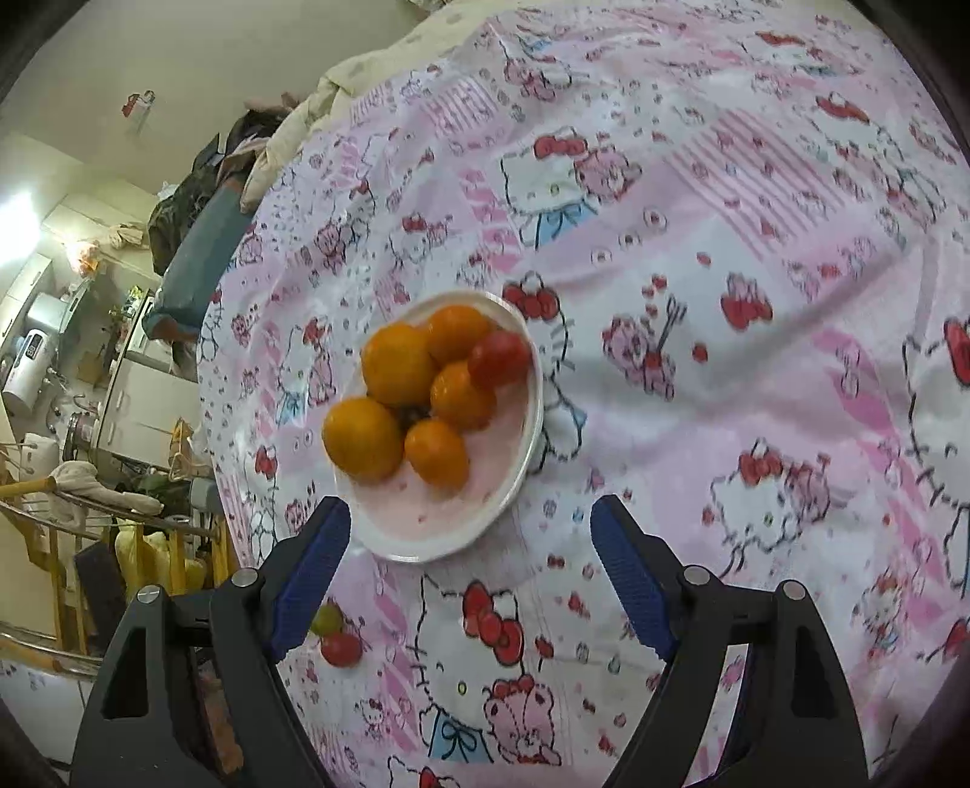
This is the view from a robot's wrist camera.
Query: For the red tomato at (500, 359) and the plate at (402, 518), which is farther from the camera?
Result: The plate
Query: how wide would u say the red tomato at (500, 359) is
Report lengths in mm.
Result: 38 millimeters
